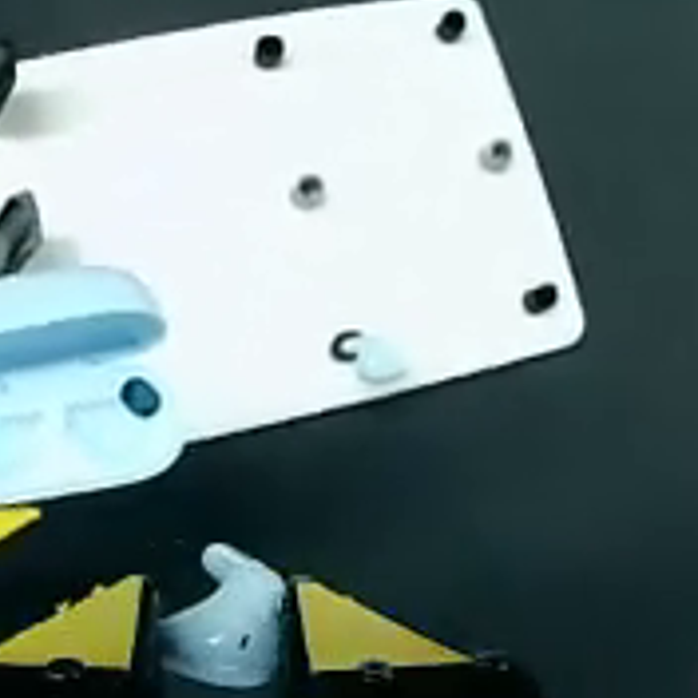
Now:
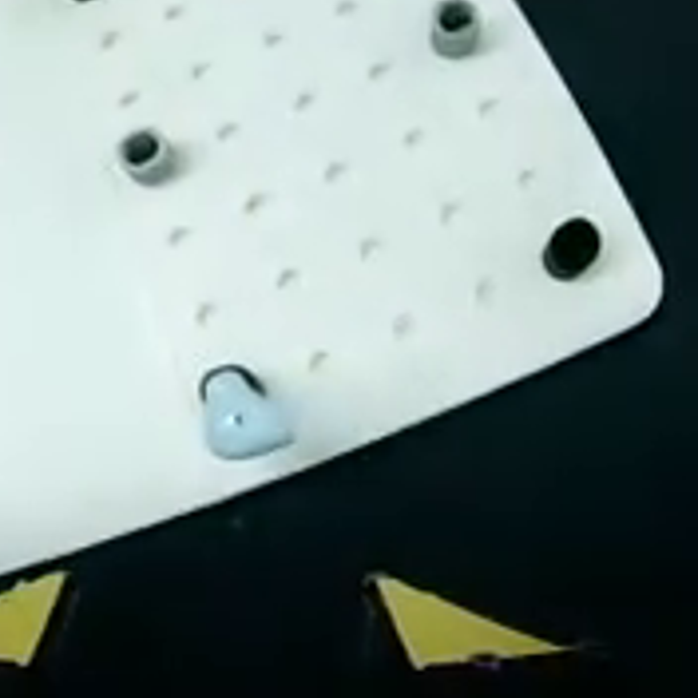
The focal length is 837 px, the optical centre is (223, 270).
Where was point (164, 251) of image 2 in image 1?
[322, 254]
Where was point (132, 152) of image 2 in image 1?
[303, 186]
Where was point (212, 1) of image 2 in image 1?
[353, 97]
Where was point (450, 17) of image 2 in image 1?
[497, 149]
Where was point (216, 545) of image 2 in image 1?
[316, 441]
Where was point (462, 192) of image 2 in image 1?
[486, 255]
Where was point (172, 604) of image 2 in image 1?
[283, 477]
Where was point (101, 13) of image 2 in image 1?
[277, 83]
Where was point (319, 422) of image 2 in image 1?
[392, 373]
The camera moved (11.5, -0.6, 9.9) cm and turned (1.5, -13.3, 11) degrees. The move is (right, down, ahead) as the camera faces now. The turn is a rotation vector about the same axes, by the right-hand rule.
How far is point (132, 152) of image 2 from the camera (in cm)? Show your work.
In image 1: (303, 186)
Lens distortion: small
Without the rotation = (303, 186) rotated by (-1.5, 13.3, -11) degrees = (489, 171)
Parallax in x = 489 - 132 = 357 px
Pixels from centre = 489 - 223 = 266 px
Depth = (focal length * move right - pixels from centre * move ahead) / parallax = (837 * 11.5 - 266 * 9.9) / 357 = (9625.5 - 2633.4) / 357 = 6992.1 / 357 = 19.6 cm
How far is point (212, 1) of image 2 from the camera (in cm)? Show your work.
In image 1: (353, 97)
Lens distortion: too large to triangulate
Depth ≈ 21.1 cm
